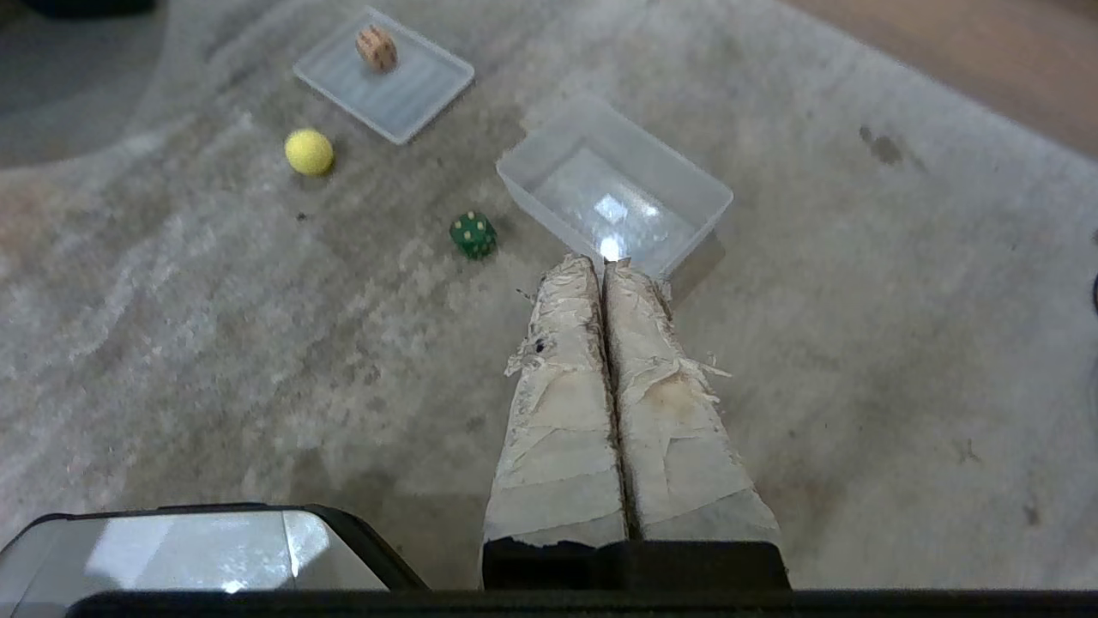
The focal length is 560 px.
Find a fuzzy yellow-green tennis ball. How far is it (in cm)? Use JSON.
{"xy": [310, 155], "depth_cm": 80.9}
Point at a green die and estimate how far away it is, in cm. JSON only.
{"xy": [470, 230], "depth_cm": 73.1}
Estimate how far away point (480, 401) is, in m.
0.702
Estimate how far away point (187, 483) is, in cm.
69.1
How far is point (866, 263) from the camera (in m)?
0.734
